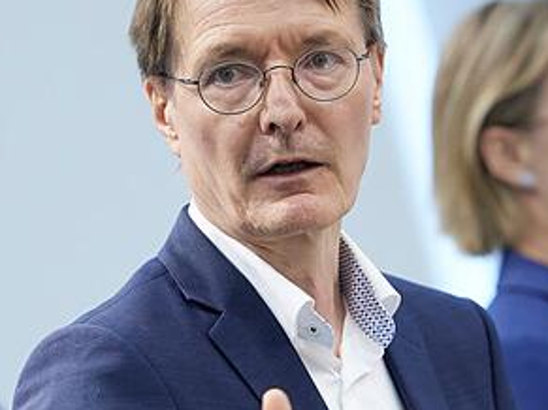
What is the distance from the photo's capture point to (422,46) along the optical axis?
8908 millimetres

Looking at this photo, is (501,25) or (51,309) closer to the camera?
(501,25)

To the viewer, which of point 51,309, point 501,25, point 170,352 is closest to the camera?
point 170,352

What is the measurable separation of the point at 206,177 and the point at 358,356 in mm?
255

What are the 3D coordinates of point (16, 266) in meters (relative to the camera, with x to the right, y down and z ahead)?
(-0.47, 0.11, 7.64)

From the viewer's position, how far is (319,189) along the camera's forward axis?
14.8ft

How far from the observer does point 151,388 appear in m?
4.15

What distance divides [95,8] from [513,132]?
1.95m

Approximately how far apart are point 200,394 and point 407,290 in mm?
738

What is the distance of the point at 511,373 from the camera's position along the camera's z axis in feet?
18.5

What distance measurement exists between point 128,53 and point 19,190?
14.3 inches

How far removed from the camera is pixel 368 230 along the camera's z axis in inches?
332

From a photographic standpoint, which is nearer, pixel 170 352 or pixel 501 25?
pixel 170 352

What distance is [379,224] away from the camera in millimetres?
8445

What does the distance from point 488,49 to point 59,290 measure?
1.75 meters

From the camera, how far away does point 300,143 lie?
4.52 metres

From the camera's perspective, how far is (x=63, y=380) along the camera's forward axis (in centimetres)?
417

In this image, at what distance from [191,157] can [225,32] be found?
0.56 ft

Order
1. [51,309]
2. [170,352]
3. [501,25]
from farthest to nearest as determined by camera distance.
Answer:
[51,309] > [501,25] > [170,352]

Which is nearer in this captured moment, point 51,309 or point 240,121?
point 240,121

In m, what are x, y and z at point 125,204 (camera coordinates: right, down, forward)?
(-0.28, 0.00, 7.86)

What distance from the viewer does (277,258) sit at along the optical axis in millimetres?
4555

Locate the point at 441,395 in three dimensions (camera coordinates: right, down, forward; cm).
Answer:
(18, 21, 462)
